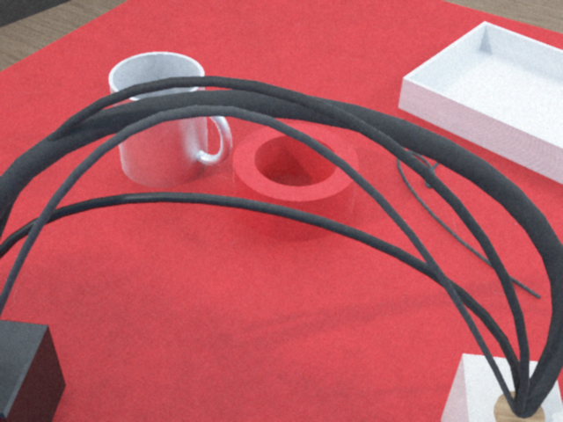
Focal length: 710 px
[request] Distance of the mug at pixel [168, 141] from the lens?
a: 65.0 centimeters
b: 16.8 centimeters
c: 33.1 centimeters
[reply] a: 65.0 centimeters
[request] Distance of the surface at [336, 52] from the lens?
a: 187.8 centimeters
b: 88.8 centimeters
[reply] b: 88.8 centimeters
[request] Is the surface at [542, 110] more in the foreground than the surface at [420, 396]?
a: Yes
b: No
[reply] b: No
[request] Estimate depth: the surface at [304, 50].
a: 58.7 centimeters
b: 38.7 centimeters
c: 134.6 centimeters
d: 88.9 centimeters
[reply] d: 88.9 centimeters
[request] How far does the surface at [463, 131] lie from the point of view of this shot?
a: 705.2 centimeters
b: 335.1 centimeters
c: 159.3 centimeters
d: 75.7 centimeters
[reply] d: 75.7 centimeters
